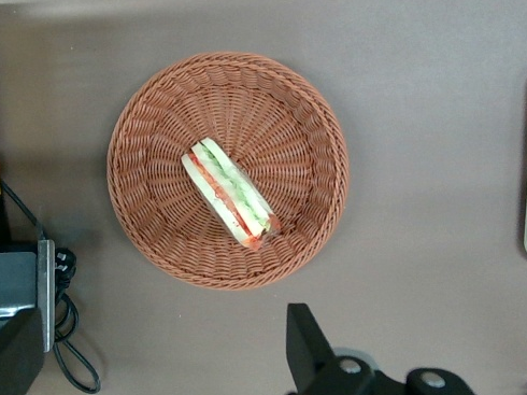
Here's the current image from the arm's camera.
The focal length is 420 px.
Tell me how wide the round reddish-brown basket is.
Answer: ~293 millimetres
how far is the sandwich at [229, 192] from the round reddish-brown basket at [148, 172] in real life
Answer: ~139 millimetres
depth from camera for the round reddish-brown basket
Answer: ~554 millimetres
